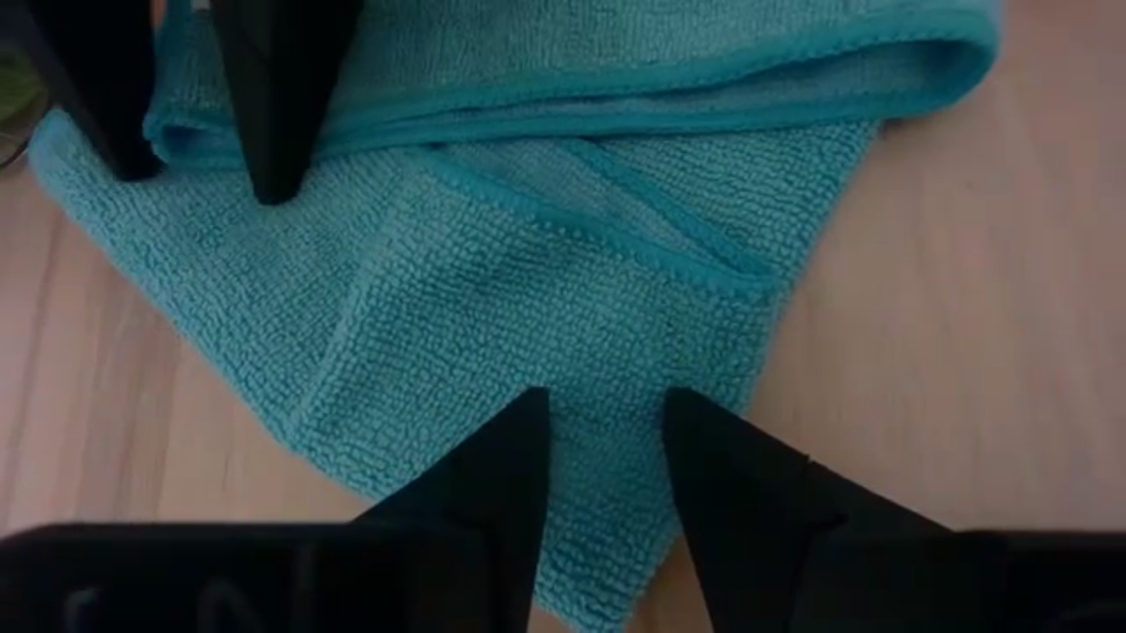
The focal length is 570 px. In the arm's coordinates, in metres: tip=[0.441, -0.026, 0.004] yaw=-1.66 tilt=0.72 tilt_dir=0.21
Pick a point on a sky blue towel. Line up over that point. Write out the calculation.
Sky blue towel: pixel (530, 238)
Spot straight below the gripper: (620, 421)
Error right in the picture ~ -0.016 m
Error up in the picture ~ 0.038 m
Picture right, in the arm's axes = (cos(yaw), sin(yaw)) = (cos(-1.66), sin(-1.66)) = (-0.089, -0.996)
Picture up, in the arm's axes = (-sin(yaw), cos(yaw)) = (0.996, -0.089)
Move = error right * picture right + error up * picture up = -0.016 * (-0.089, -0.996) + 0.038 * (0.996, -0.089) = (0.039, 0.013) m
Goal = tip + move = (0.441, -0.026) + (0.039, 0.013) = (0.480, -0.013) m
Distance to move = sqrt(0.039**2 + 0.013**2) = 0.041 m
Lined up already (within 0.02 m)? 0.041 >= 0.02, so no
